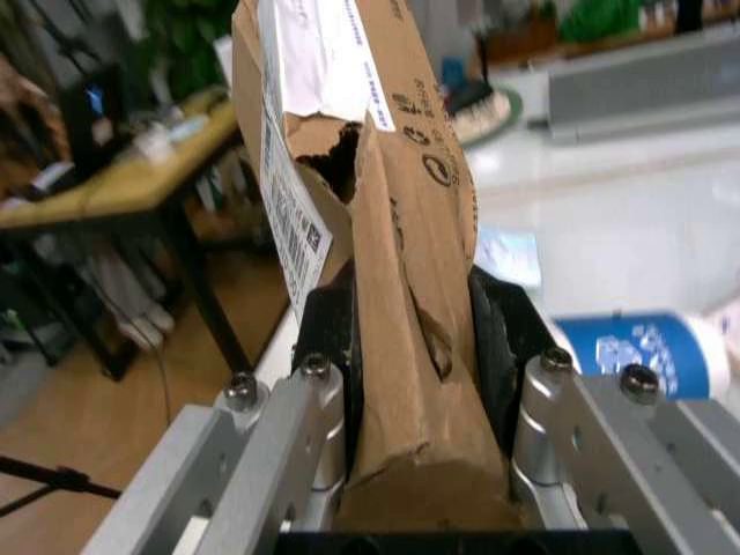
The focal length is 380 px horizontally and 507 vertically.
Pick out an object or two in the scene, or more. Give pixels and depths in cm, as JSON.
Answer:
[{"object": "white paper cup", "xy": [648, 353], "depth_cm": 24.6}]

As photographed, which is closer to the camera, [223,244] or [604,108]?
[604,108]

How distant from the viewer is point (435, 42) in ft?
7.653

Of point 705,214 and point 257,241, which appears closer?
point 705,214

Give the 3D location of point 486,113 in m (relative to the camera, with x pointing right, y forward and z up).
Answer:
(0.222, 0.700, 0.229)

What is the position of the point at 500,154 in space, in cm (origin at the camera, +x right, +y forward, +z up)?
(21.3, 60.2, 14.8)

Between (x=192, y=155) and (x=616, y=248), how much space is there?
3.964 ft

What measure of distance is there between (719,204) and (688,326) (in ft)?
0.750

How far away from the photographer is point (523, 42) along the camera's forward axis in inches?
73.63

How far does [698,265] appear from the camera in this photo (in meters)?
0.358

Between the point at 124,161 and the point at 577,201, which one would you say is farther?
the point at 124,161

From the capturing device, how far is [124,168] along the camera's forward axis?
4.621 ft

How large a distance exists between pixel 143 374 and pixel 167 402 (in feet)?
0.944

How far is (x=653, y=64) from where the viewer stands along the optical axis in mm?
611

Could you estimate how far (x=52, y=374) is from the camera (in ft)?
6.962

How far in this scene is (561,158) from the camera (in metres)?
0.543

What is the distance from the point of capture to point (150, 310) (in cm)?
187.6

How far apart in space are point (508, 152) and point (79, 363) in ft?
8.076
